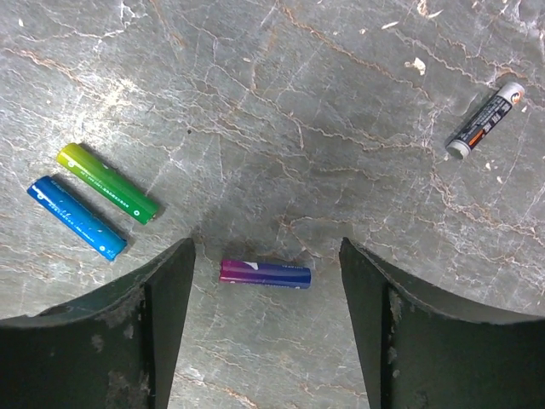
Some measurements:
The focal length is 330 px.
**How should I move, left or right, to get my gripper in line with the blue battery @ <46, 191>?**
Left.

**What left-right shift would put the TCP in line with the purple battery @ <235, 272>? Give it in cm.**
Left by 1.4 centimetres.

